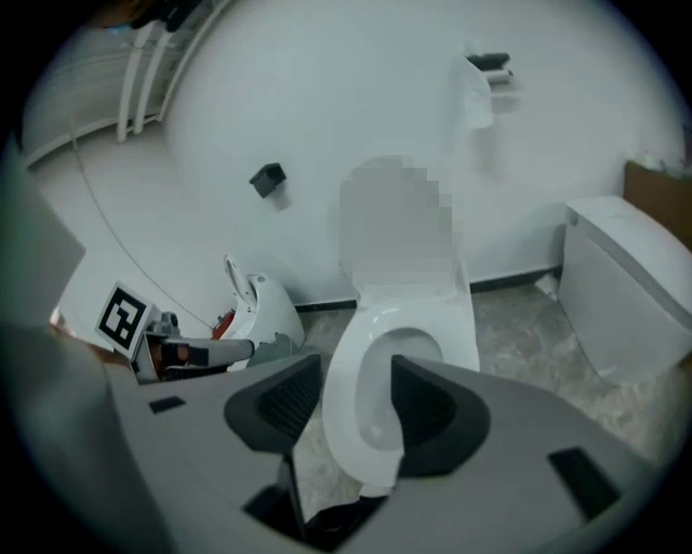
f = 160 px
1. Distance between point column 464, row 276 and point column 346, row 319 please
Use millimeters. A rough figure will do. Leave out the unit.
944
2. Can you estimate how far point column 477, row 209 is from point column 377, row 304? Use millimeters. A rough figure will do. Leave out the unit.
637
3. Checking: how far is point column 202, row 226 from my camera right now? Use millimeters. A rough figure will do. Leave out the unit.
1252
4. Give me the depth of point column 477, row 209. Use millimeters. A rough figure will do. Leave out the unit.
606
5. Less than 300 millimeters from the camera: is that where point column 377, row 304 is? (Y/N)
N
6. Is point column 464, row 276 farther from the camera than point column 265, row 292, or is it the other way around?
point column 265, row 292
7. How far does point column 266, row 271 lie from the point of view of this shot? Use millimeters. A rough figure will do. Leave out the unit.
1380
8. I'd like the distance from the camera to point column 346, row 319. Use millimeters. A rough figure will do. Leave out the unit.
1232
